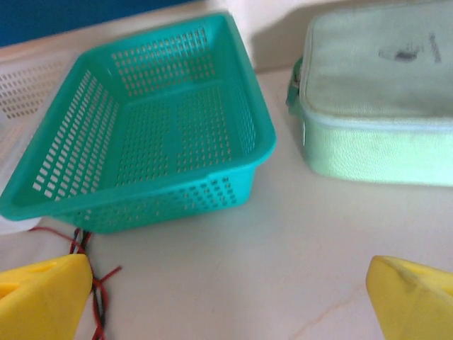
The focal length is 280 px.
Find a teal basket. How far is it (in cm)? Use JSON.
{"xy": [156, 132], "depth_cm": 44.5}
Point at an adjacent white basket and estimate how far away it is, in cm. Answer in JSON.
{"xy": [27, 79], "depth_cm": 51.3}
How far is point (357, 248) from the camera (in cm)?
26.3
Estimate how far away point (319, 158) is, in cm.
30.6
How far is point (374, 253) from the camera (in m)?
0.26
